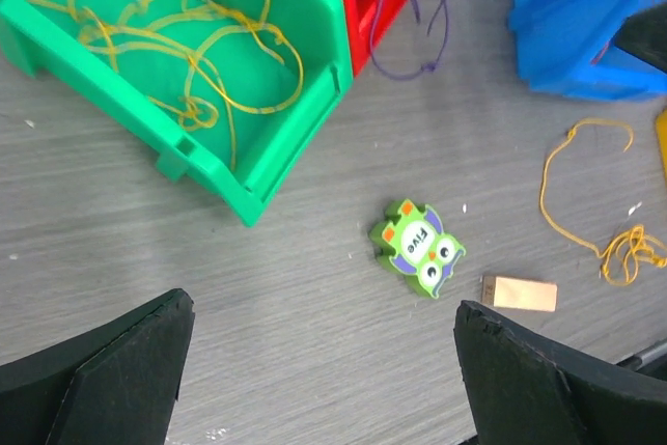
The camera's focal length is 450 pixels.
How far must the arm move sideways so the gripper is aligned with the blue bin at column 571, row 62, in cm? A rough figure will do. Say it as you would aloud.
right nineteen centimetres
How far is the block at column 509, row 293 from the end effector fingertips, in cm? A rough figure will do. Say it as you would aloud.
twenty-seven centimetres
How far ahead of the fingertips, along the approach axis, is the blue bin, in cm? A rough figure will do. Say it as you would aloud.
twenty-four centimetres
